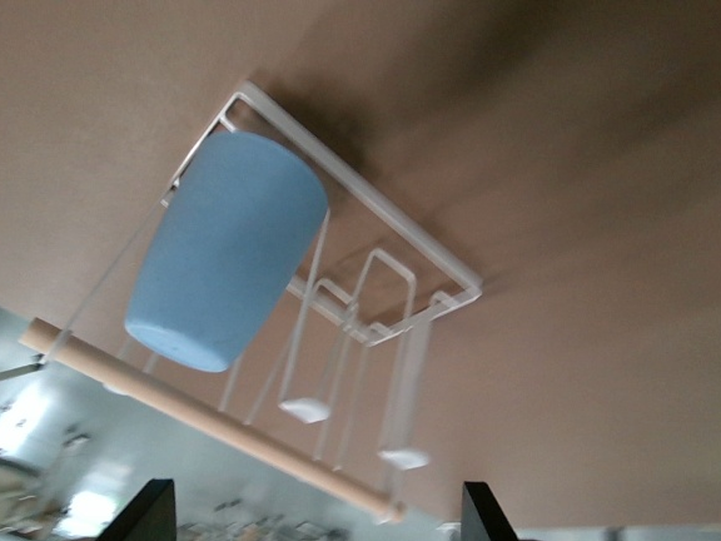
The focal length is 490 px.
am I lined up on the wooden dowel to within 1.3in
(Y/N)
N
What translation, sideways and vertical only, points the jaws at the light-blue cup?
1.9in to the left, 3.1in up
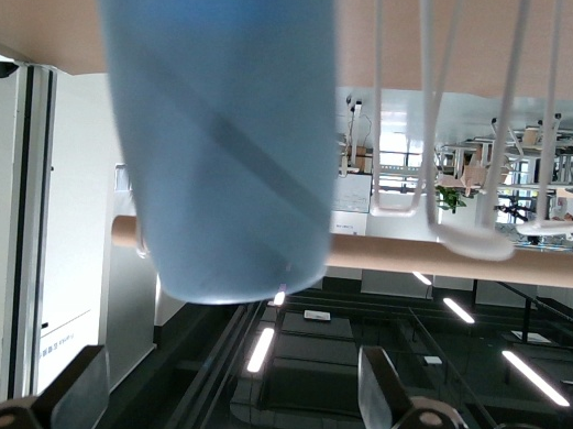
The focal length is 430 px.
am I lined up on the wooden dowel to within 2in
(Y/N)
N
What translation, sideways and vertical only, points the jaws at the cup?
0.0in to the left, 3.5in up
